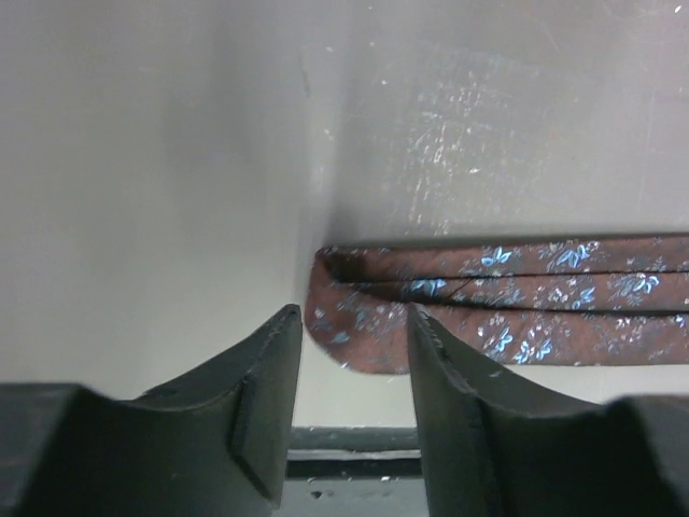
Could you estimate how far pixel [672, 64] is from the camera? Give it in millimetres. Around 164 millimetres.
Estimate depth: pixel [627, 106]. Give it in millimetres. Its depth is about 169 millimetres.
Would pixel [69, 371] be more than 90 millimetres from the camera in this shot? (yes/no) Yes.
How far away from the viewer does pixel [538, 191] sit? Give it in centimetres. Maybe 18 centimetres.
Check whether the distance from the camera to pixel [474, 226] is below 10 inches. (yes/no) Yes.
